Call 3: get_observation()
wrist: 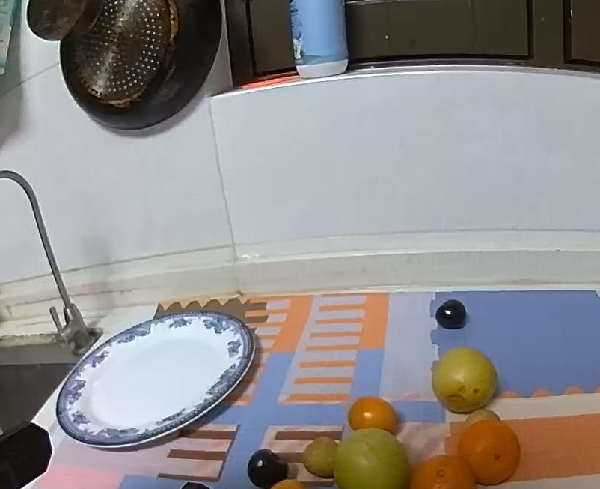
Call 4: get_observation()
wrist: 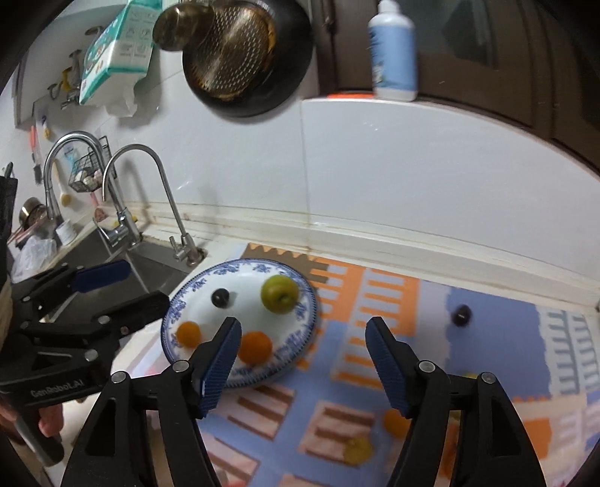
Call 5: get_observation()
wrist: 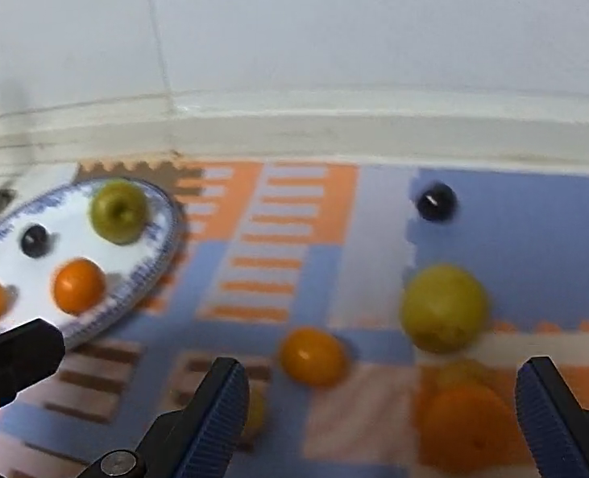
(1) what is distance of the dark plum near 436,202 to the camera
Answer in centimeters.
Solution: It's 35 centimetres away.
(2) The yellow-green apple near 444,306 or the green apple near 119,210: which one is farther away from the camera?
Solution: The green apple is farther.
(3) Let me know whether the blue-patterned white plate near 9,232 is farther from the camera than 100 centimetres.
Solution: No.
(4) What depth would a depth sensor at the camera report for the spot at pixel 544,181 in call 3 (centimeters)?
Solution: Its depth is about 47 centimetres.
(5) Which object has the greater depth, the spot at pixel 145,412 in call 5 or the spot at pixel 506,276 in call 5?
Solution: The spot at pixel 506,276 in call 5 lies farther out.
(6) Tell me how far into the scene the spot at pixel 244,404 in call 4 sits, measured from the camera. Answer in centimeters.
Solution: Somewhere near 20 centimetres.
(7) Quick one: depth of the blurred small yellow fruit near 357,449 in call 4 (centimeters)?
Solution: 14 centimetres from the camera.
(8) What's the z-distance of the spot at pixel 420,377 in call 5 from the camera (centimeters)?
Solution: 26 centimetres.
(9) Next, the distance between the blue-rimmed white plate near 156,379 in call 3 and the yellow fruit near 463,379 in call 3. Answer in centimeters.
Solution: Around 30 centimetres.
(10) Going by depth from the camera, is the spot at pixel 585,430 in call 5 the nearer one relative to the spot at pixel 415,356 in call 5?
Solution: Yes.
